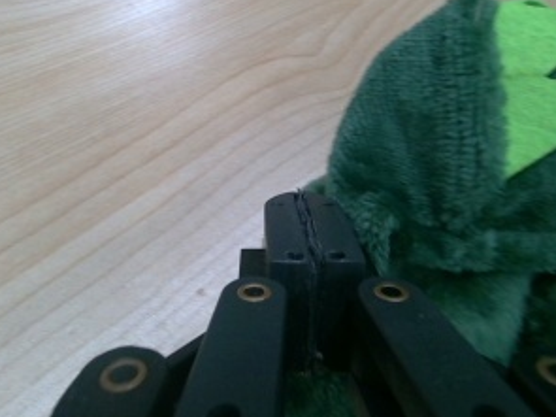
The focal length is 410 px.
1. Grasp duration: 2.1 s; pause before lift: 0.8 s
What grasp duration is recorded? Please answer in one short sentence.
The recorded grasp duration is 2.1 s.
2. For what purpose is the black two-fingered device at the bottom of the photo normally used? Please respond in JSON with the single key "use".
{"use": "gripping and holding objects"}
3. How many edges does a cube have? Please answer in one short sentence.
A cube has twelve edges.
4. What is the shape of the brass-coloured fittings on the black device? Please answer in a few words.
Round and ring-like.
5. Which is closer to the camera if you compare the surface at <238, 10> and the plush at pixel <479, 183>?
plush at pixel <479, 183>
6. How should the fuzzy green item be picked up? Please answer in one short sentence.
It should be pinched gently by a fold of its soft fabric and lifted slowly.
